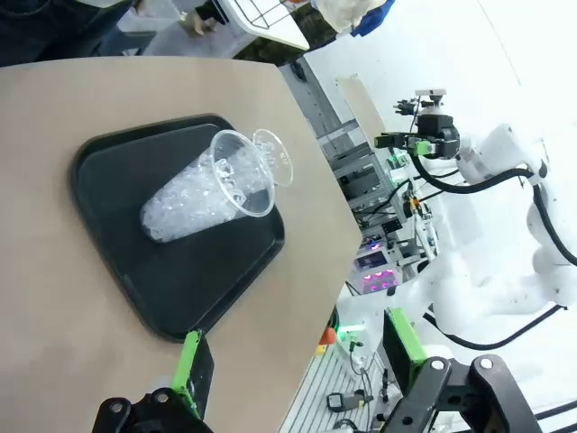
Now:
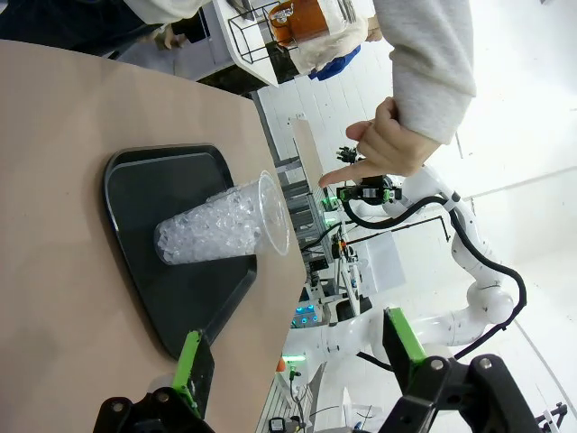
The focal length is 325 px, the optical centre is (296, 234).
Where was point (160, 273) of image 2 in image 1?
[149, 254]
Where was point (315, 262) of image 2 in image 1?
[387, 224]
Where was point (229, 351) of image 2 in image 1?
[249, 328]
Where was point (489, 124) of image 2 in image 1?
[546, 59]
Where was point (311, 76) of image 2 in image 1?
[353, 33]
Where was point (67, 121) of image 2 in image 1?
[32, 126]
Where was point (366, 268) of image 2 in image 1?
[441, 224]
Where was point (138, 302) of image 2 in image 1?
[124, 285]
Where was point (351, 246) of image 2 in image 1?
[425, 203]
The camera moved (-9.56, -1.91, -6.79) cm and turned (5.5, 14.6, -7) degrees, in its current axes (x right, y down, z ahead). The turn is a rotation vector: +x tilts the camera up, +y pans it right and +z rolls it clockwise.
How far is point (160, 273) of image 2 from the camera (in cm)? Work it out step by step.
In image 1: (149, 254)
Lens distortion: too large to triangulate
Depth ≈ 36.5 cm
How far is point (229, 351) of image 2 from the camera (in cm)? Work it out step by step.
In image 1: (249, 328)
Lens distortion: too large to triangulate
Depth ≈ 48.2 cm
